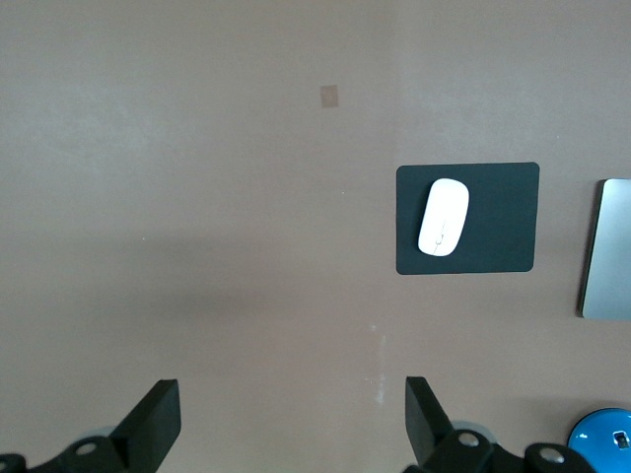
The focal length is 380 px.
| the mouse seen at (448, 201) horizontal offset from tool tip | 20 centimeters right |
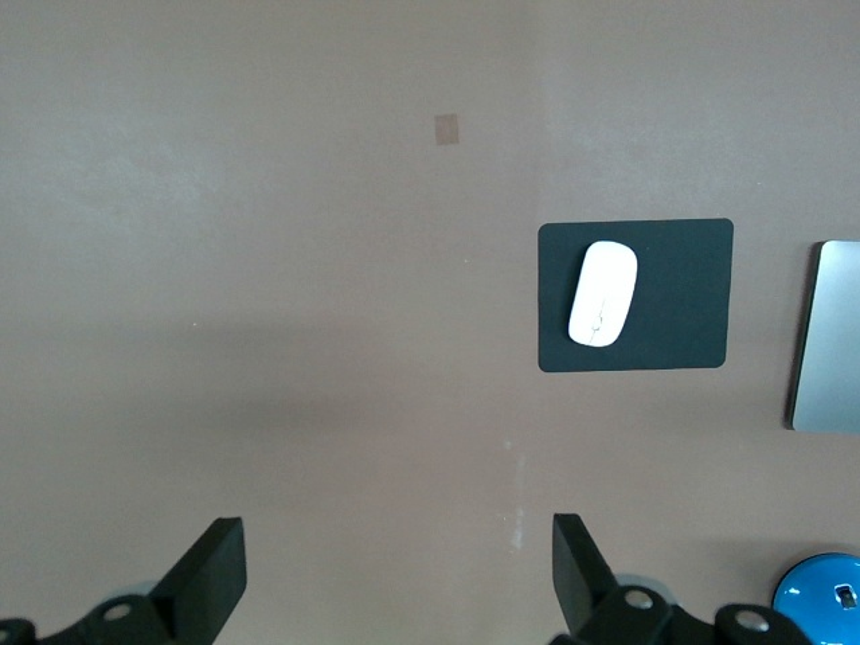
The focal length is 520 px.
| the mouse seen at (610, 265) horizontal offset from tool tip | 20 centimeters right |
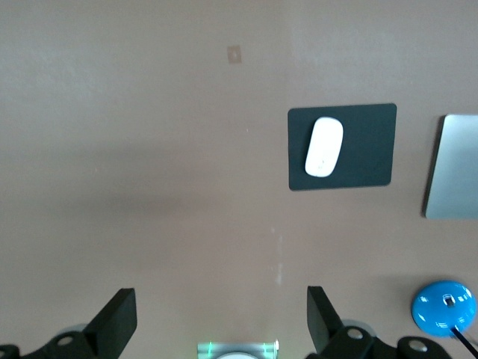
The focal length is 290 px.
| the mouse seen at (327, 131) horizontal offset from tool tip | 17 centimeters right |
